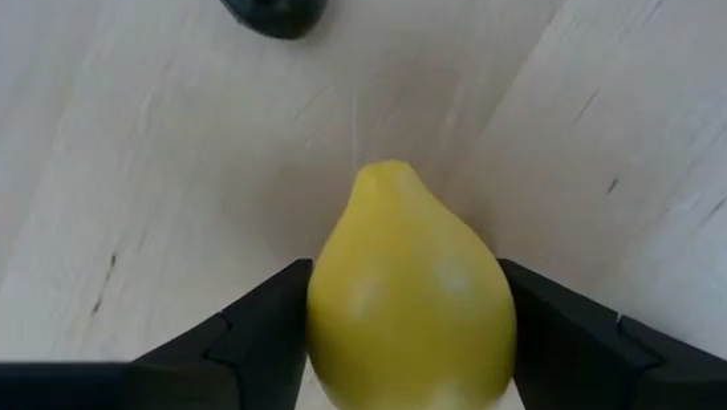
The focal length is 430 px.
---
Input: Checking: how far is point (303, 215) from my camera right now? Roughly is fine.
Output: 4 inches
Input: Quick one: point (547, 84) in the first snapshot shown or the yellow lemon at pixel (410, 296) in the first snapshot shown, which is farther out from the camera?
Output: point (547, 84) in the first snapshot shown
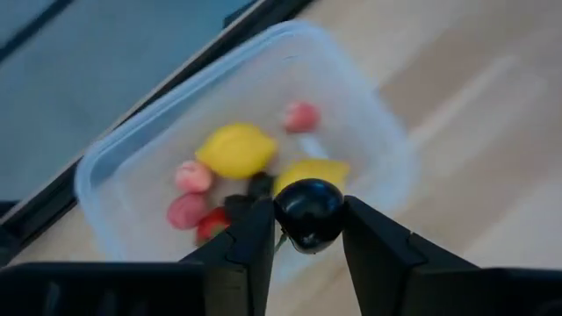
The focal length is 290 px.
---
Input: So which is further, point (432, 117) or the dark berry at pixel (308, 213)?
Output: point (432, 117)
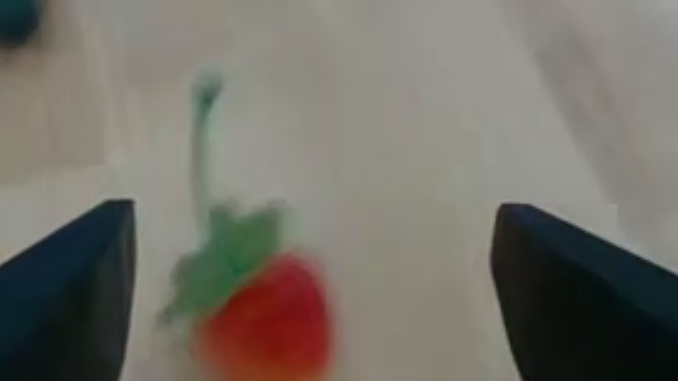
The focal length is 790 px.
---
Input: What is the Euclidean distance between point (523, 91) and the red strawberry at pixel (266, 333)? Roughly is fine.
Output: 3 inches
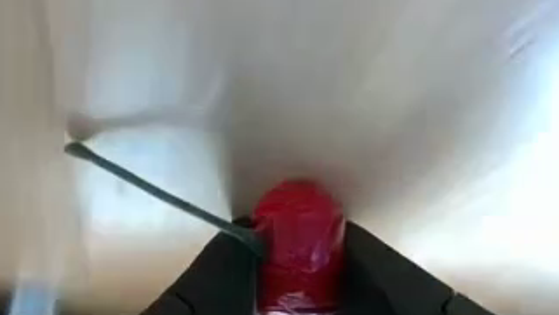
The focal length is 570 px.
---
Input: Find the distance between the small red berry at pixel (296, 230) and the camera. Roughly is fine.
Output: 4 inches
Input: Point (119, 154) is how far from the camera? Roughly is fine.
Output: 3 inches
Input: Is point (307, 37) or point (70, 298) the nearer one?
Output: point (307, 37)
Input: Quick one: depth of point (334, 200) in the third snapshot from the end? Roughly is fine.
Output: 4 inches
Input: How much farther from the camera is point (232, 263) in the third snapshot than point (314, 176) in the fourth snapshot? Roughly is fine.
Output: 2 inches
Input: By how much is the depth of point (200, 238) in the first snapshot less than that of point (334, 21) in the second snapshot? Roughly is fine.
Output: 6 inches
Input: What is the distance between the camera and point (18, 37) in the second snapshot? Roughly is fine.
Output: 47 inches
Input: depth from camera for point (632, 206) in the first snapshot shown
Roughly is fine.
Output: 4 inches
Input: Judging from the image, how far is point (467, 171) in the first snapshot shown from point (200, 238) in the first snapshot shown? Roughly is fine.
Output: 3 inches
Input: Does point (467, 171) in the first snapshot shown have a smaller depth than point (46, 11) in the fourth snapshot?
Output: no
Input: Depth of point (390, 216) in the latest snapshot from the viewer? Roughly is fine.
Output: 4 inches
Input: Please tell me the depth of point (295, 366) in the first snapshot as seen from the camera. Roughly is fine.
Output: 4 inches
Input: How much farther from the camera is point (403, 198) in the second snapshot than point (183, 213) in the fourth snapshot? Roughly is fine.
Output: 5 inches
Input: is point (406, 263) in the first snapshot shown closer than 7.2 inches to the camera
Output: yes
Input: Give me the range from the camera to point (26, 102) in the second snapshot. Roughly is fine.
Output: 45 inches
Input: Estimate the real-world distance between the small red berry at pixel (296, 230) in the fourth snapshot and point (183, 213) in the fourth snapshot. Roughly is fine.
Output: 1 inch
